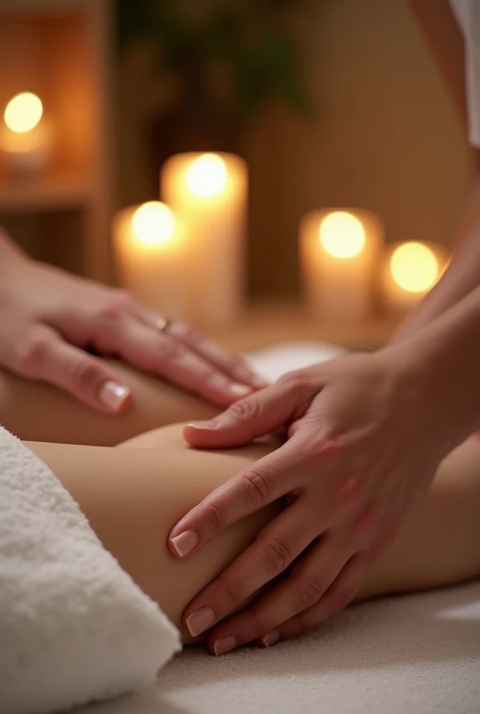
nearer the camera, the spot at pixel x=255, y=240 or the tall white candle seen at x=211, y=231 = The tall white candle seen at x=211, y=231.
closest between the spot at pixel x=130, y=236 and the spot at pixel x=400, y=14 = The spot at pixel x=130, y=236.
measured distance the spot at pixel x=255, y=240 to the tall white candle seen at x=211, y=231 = 33 centimeters.
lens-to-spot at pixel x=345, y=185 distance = 141 centimeters.
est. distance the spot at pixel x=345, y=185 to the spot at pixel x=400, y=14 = 18 centimeters.
